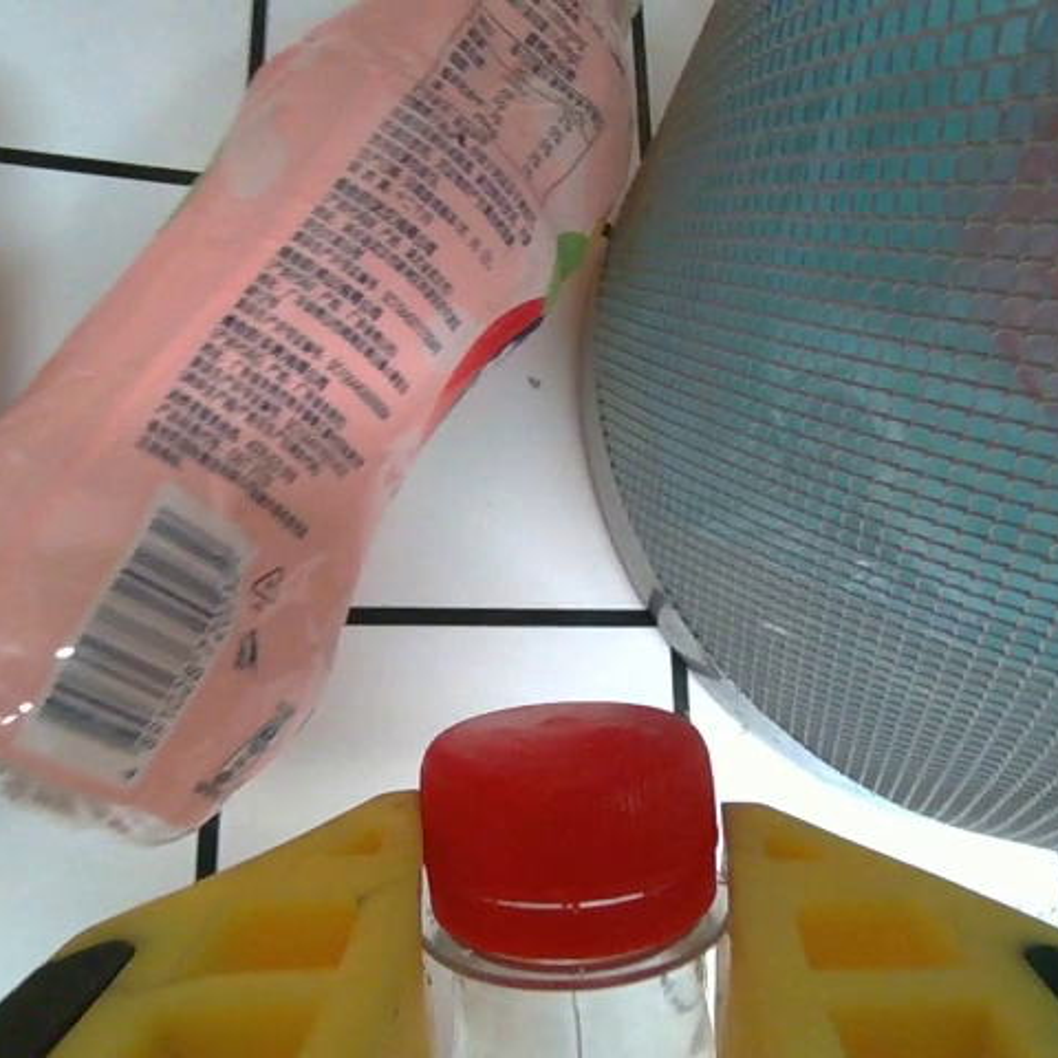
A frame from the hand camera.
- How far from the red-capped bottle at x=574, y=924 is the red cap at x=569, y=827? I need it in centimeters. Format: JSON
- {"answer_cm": 0.7}
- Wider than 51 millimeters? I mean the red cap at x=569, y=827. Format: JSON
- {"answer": false}
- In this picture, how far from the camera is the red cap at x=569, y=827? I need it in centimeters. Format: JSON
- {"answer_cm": 7.2}
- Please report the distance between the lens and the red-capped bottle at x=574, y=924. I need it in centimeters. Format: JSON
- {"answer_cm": 6.9}
